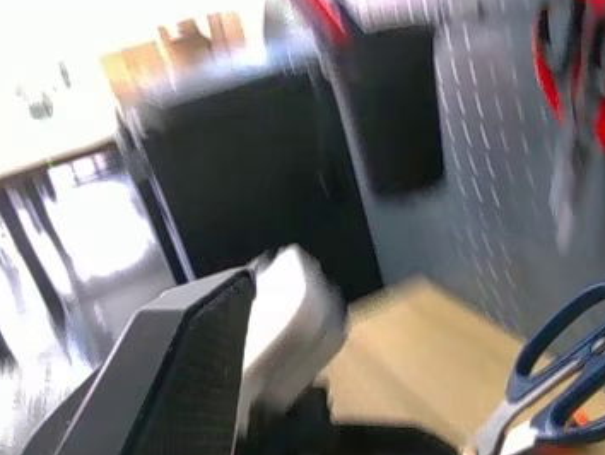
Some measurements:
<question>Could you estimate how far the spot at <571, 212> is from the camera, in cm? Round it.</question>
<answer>~40 centimetres.</answer>
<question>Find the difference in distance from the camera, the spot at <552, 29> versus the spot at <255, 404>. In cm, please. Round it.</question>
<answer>~10 centimetres.</answer>
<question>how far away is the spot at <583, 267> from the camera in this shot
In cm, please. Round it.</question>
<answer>~41 centimetres.</answer>
